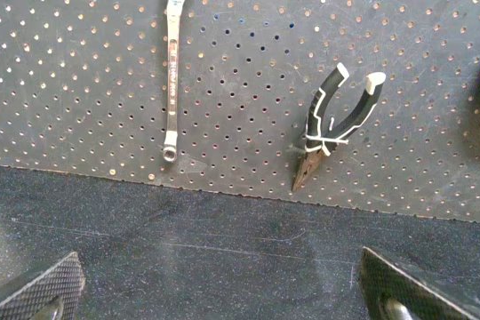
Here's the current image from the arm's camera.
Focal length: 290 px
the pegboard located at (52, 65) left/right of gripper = Left
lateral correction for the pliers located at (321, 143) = Right
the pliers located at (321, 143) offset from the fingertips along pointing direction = 22.2 cm
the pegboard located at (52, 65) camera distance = 32.4 cm
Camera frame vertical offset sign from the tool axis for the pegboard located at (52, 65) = Up
